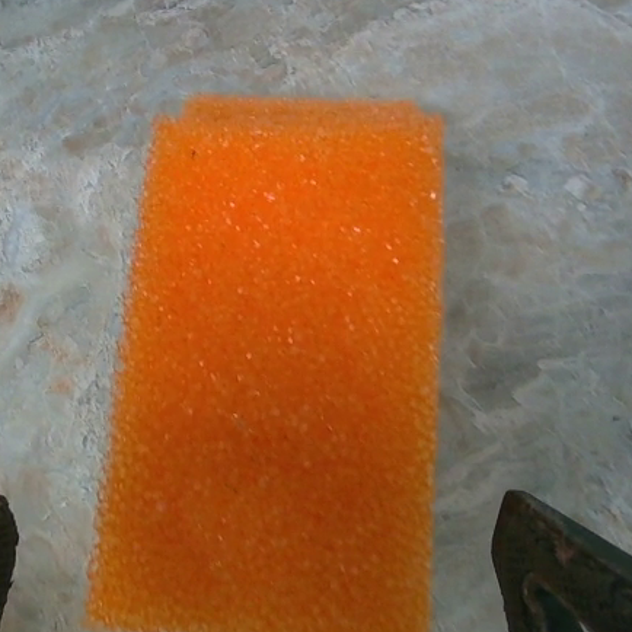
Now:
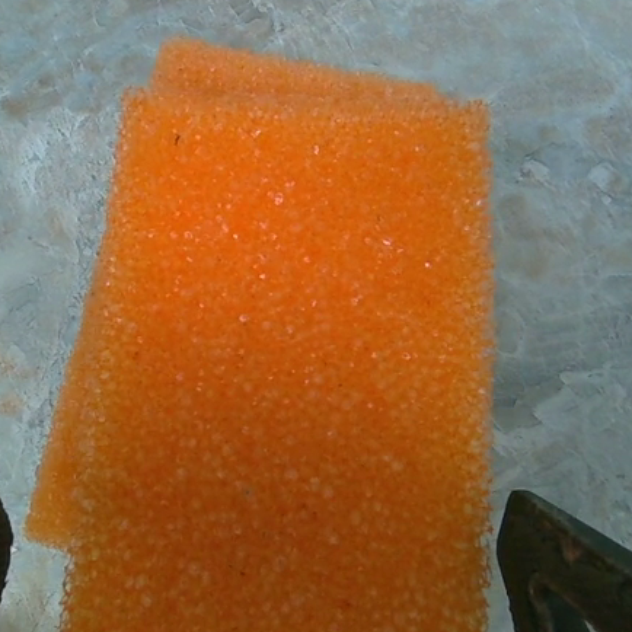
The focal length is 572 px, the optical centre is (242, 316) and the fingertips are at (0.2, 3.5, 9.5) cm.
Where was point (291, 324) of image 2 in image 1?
[279, 294]
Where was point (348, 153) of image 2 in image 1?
[328, 160]
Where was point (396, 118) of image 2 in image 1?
[367, 131]
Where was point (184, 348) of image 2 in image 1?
[194, 315]
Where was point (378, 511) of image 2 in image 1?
[345, 443]
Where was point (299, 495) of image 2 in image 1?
[281, 429]
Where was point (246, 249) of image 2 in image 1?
[245, 237]
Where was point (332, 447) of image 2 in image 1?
[309, 391]
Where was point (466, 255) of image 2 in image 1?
[421, 238]
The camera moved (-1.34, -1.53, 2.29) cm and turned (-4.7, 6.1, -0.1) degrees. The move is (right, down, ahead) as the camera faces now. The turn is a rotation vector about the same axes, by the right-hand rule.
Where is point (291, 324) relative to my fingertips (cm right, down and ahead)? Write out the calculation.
In image 1: (279, 294)
Lens distortion: small
Corrected for the turn = (279, 294) rotated by (4.7, -6.1, 0.1) degrees = (218, 247)
Parallax in y = 247 - 324 = -77 px
Pixels from centre = 247 - 316 = -69 px
Depth = (focal length * move down - pixels from centre * move ahead) / parallax = (572 * (-1.53) - (-69) * 2.29) / (-77) = (-875.16 - (-158.01)) / (-77) = -717.15 / (-77) = 9.3 cm
Right of the camera = (x - centre x) * depth / focal length = (291 - 242) * 9.3 / 572 = 0.8 cm
Down from the camera = (y - centre y) * depth / focal length = (324 - 316) * 9.3 / 572 = 0.1 cm
From the fingertips = (right, down, depth) - fingertips = (0.8, 0.1, 9.3) - (0.2, 3.5, 9.5) = (0.6, -3.4, -0.2) cm
Between the fingers? no
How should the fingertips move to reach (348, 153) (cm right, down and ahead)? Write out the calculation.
In image 1: (328, 160)
Lens distortion: small
Corrected for the turn = (328, 160) rotated by (4.7, -6.1, 0.1) degrees = (268, 110)
Parallax in x = 268 - 348 = -80 px
Pixels from centre = 268 - 242 = 26 px
Depth = (focal length * move right - pixels from centre * move ahead) / parallax = (572 * (-1.34) - 26 * 2.29) / (-80) = (-766.48 - 59.54) / (-80) = -826.02 / (-80) = 10.3 cm
Right of the camera = (x - centre x) * depth / focal length = (348 - 242) * 10.3 / 572 = 1.9 cm
Down from the camera = (y - centre y) * depth / focal length = (153 - 316) * 10.3 / 572 = -2.9 cm
From the fingertips = (right, down, depth) - fingertips = (1.9, -2.9, 10.3) - (0.2, 3.5, 9.5) = (1.7, -6.4, 0.8) cm
Between the fingers? no
